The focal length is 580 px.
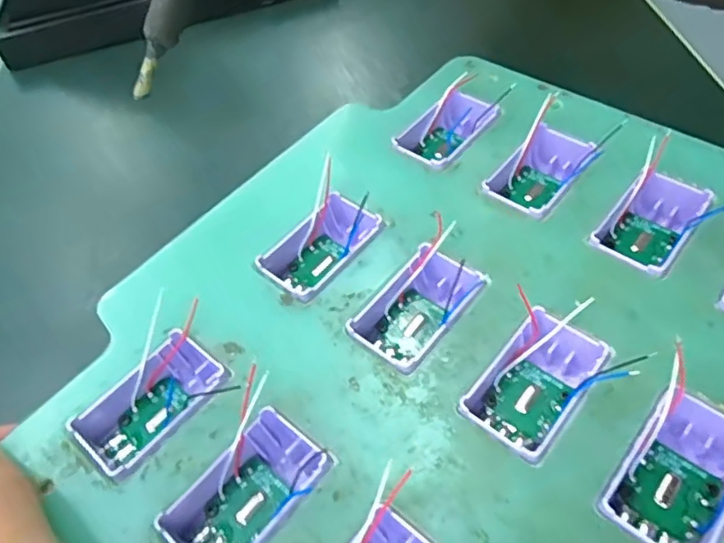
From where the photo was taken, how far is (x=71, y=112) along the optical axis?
0.280m

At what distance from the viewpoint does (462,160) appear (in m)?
0.165

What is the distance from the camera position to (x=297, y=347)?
0.443 ft

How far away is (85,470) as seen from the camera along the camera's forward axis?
0.408ft

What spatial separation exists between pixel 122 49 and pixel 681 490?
11.44 inches

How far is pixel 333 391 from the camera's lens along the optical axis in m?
0.128

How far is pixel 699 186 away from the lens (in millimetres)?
147

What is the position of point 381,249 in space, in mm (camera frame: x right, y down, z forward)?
(5, -6, 149)

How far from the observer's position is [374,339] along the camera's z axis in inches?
5.66

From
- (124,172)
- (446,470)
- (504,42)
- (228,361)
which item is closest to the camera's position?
(446,470)

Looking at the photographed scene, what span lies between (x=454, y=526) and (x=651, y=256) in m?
0.086

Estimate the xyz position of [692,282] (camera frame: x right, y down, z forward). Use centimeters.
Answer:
(7.7, 0.3, 13.1)

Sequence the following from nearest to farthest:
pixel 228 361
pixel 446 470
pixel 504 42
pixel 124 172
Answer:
pixel 446 470 < pixel 228 361 < pixel 124 172 < pixel 504 42

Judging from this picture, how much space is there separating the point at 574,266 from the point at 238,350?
0.083 meters

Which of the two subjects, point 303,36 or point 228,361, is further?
point 303,36

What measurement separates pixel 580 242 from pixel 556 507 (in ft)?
0.215

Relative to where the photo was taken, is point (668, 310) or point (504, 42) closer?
point (668, 310)

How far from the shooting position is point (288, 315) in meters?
0.141

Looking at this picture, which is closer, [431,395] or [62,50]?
[431,395]

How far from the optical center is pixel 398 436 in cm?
12.0

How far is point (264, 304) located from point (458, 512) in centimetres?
6.6

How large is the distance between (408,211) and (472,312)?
3.6cm

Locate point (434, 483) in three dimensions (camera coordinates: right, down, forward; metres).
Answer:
(0.014, 0.042, 0.114)
